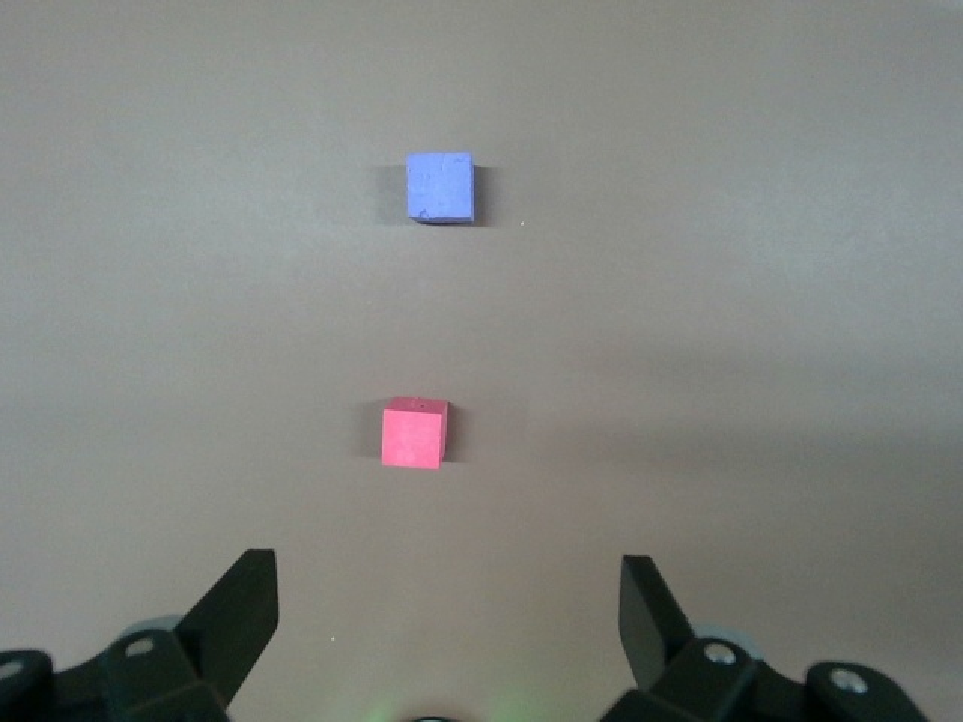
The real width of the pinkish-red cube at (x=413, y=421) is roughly 64mm.
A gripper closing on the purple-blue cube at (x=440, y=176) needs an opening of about 62mm.
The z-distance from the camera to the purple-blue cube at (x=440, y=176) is 552mm.
